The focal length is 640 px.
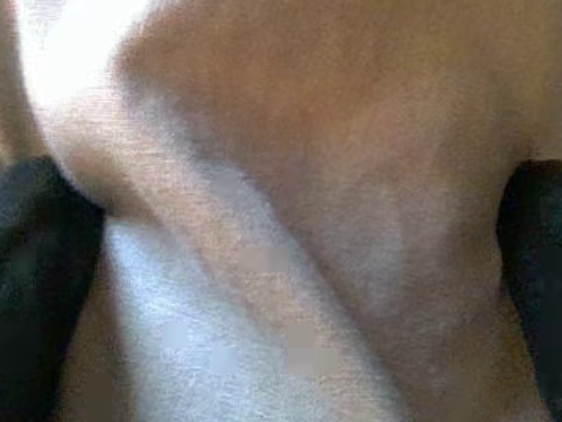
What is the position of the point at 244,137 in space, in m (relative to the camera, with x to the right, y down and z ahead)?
(-0.004, -0.008, 0.075)

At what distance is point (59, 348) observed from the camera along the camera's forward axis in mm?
76

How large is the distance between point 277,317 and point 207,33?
0.033m

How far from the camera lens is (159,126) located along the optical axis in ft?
0.233

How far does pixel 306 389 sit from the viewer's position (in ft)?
0.242

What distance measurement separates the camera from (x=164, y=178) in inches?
2.85

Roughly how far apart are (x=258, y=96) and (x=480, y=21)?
0.100 feet

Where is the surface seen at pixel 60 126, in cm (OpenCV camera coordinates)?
(-2.7, -1.0, 7.8)

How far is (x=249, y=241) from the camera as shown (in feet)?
0.242

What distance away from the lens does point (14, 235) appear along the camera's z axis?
7.0 cm

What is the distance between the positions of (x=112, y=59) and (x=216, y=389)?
0.132 feet

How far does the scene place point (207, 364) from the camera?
3.02 inches

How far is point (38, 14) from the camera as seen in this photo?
8.0 cm

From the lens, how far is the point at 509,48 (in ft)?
0.274

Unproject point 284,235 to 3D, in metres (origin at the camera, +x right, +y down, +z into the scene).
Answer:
(0.000, 0.003, 0.076)

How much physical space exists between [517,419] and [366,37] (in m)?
0.055

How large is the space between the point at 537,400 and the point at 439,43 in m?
0.050
